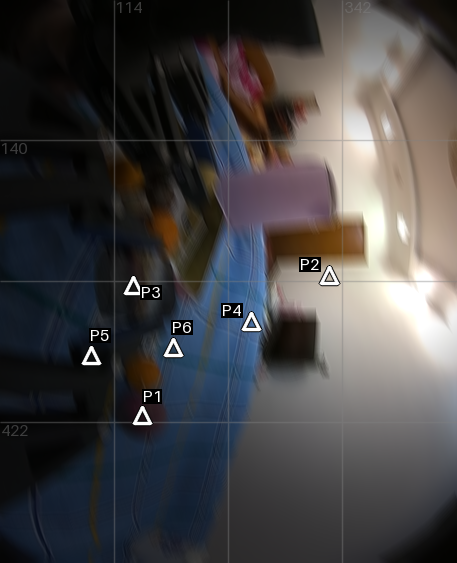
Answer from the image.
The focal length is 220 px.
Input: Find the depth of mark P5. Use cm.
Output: About 6.6 centimeters.
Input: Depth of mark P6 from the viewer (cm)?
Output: About 27.0 centimeters.
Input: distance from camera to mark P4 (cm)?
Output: About 41.5 centimeters.
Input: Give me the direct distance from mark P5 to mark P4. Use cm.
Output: About 37.1 centimeters.
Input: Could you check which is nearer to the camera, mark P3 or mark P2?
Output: Mark P3.
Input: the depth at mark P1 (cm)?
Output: About 16.3 centimeters.
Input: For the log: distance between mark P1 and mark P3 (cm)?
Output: About 14.3 centimeters.
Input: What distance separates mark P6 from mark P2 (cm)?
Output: About 384.4 centimeters.
